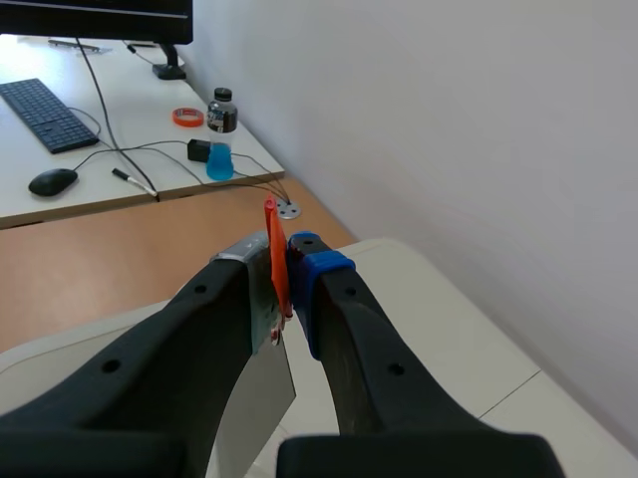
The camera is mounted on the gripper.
### Is the white wall located at x=478, y=149 less than 60 in from the camera?
yes

### Give me the depth of the spot at x=480, y=188. In inches, please. No need to be exact. Leave out the unit.
25

### Is the spot at x=454, y=237 farther from the camera than the spot at x=410, y=411, or is it the other way around?
spot at x=454, y=237

### The spot at x=461, y=219 is how far from the camera in inches? No need to be exact. Leave out the unit.
27

### How much more depth does the spot at x=479, y=390 have than the spot at x=358, y=369 in inches? No need to be exact. Leave out the unit.
14

